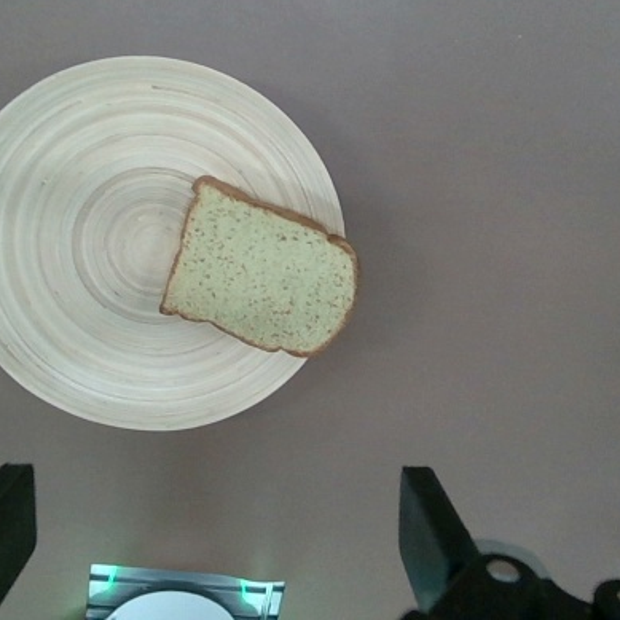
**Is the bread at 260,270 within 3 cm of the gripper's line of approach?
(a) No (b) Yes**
(b)

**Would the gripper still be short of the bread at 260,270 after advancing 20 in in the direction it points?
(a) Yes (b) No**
(b)

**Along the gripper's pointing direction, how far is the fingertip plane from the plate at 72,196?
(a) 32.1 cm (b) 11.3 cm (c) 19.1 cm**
(a)

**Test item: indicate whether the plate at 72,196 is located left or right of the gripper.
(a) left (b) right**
(a)

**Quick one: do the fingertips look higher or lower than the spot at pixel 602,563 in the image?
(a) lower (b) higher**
(b)

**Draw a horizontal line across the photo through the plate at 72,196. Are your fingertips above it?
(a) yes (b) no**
(b)

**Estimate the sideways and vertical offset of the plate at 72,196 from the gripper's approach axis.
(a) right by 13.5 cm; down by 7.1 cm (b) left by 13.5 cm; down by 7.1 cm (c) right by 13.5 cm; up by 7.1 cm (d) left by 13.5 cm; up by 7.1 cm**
(d)

